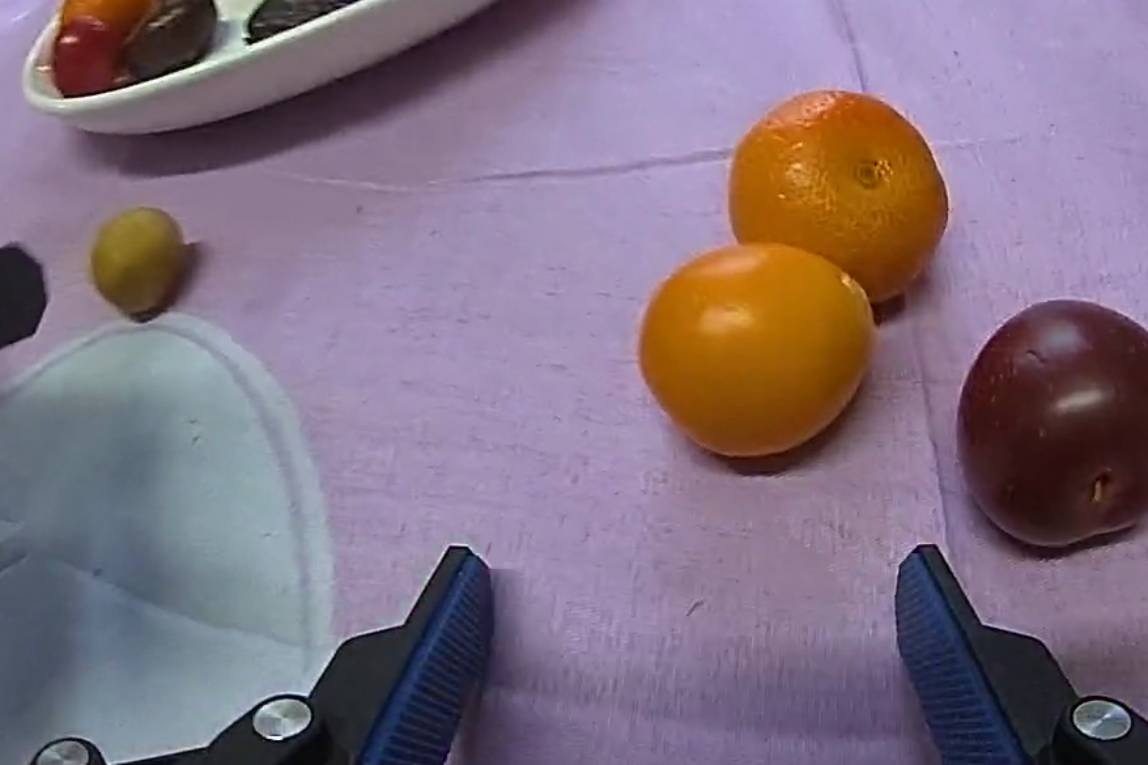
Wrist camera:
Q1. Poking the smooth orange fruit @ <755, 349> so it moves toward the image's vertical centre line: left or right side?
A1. Right

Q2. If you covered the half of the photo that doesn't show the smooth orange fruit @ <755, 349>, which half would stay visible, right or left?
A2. Right

